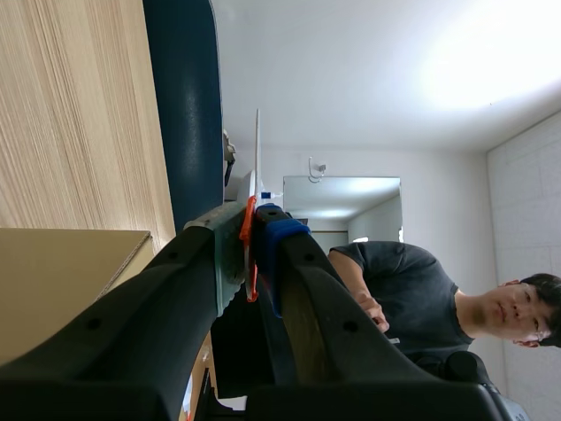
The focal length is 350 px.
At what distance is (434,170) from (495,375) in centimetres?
148.6

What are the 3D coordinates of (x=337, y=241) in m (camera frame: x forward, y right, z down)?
(3.210, 0.528, 0.286)

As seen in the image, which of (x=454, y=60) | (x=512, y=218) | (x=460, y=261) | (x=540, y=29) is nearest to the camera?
(x=540, y=29)

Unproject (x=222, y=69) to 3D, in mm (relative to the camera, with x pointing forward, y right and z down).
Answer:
(1635, -275, -667)

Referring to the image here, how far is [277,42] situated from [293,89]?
0.405 metres

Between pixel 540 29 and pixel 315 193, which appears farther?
pixel 315 193

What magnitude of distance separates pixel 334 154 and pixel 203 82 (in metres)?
2.186

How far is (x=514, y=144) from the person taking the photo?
2243 millimetres

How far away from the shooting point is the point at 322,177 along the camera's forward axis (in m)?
2.647

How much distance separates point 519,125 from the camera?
210.5 cm

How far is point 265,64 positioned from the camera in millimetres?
1589

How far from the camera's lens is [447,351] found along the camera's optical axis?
100.9 centimetres

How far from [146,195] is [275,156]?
2276 millimetres

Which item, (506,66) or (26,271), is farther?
(506,66)

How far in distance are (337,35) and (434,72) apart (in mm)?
548

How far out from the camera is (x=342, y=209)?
3075mm

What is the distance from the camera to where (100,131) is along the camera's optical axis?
34.6 centimetres

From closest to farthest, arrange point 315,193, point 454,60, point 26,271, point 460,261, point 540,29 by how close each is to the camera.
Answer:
point 26,271
point 540,29
point 454,60
point 460,261
point 315,193

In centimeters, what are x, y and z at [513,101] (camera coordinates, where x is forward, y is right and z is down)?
(181.9, 125.3, -58.6)

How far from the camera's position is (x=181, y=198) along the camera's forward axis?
0.594m

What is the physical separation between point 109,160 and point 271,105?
5.635 feet

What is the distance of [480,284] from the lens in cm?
243.5

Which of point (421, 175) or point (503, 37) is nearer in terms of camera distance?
point (503, 37)
